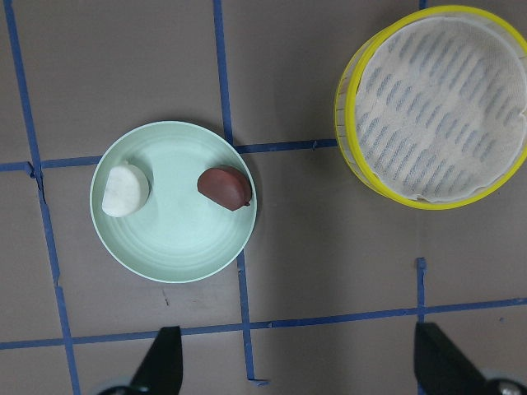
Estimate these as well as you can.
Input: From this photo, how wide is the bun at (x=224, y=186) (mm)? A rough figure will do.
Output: roughly 63 millimetres
